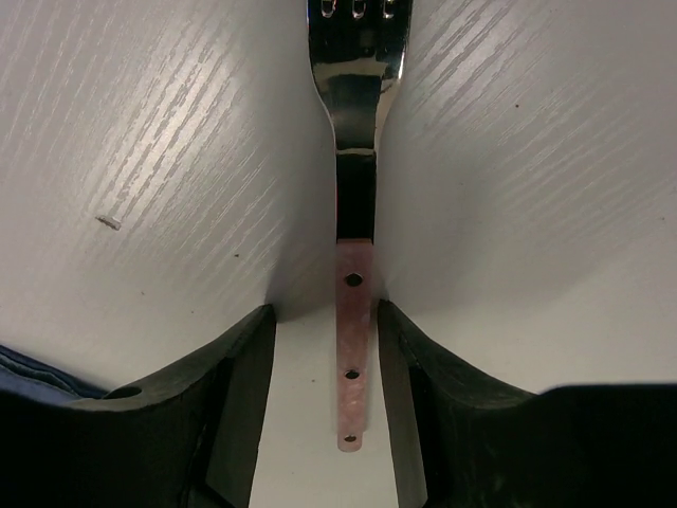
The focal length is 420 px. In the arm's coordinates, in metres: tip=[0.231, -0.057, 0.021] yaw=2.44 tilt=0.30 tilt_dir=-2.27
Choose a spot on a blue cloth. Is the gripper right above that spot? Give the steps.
Blue cloth: pixel (26, 376)
Where the gripper would land: (326, 308)
Gap right in the picture ≈ -0.116 m
Gap up in the picture ≈ -0.026 m
Picture right, in the arm's axes = (cos(yaw), sin(yaw)) = (cos(2.44), sin(2.44)) = (-0.764, 0.645)
Picture up, in the arm's axes = (-sin(yaw), cos(yaw)) = (-0.645, -0.764)
Move = gap right × picture right + gap up × picture up = -0.116 × (-0.764, 0.645) + (-0.026) × (-0.645, -0.764) = (0.105, -0.055) m
New position = tip + move = (0.231, -0.057) + (0.105, -0.055) = (0.336, -0.112) m
Length of the move = √(0.105² + (-0.055)²) = 0.119 m
Lined up (within 0.02 m)? 0.119 ≥ 0.02, so no
